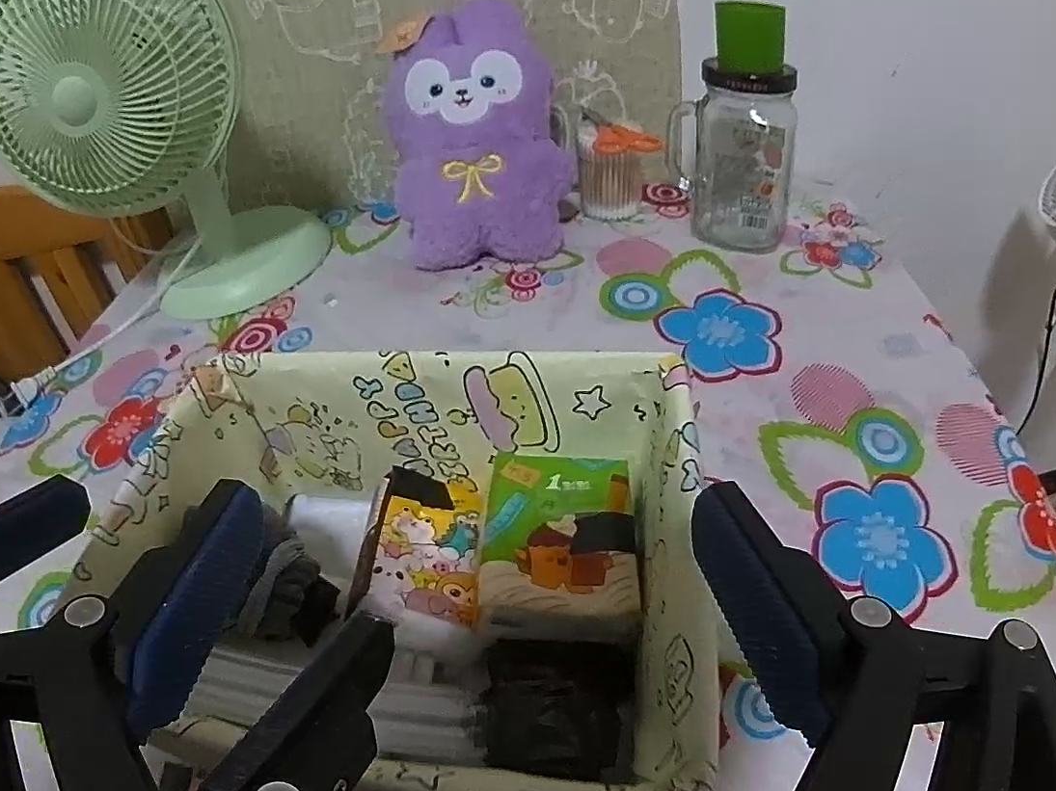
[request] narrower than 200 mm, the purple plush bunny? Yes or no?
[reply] Yes
